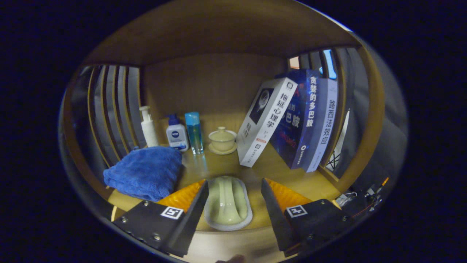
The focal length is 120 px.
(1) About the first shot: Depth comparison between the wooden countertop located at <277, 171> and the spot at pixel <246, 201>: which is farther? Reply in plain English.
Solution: Of the two, the wooden countertop located at <277, 171> and the spot at pixel <246, 201>, the farther is the wooden countertop located at <277, 171>.
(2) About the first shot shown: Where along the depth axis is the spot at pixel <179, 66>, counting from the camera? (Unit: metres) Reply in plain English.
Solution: The distance from the camera to the spot at pixel <179, 66> is 0.302 m.
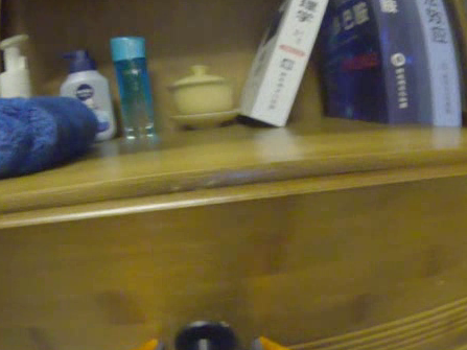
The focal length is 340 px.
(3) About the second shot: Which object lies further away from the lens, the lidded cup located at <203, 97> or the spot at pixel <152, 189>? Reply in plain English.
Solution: Of the lidded cup located at <203, 97> and the spot at pixel <152, 189>, the more distant from the viewpoint is the lidded cup located at <203, 97>.
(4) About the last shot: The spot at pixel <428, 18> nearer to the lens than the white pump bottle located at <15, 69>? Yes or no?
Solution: Yes.
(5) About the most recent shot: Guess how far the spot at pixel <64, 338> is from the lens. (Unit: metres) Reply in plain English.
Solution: The distance between the lens and the spot at pixel <64, 338> is 0.128 m.
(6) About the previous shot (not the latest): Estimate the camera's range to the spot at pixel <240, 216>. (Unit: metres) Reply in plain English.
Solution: Measured from the camera, the spot at pixel <240, 216> is 0.131 m away.
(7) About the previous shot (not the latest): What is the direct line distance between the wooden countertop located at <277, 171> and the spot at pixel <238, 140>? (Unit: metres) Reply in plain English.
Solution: Between the wooden countertop located at <277, 171> and the spot at pixel <238, 140>, the distance is 0.160 m.
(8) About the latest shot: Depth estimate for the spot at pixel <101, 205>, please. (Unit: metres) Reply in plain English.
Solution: The estimated depth of the spot at pixel <101, 205> from the camera is 0.128 m.
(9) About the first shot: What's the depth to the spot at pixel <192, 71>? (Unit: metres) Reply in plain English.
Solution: The estimated depth of the spot at pixel <192, 71> from the camera is 0.321 m.
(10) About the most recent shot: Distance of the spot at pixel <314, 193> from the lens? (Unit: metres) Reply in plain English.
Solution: The spot at pixel <314, 193> is at a depth of 0.130 m.
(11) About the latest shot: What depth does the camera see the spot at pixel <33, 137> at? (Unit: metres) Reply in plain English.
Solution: Relative to the camera, the spot at pixel <33, 137> sits at a depth of 0.181 m.
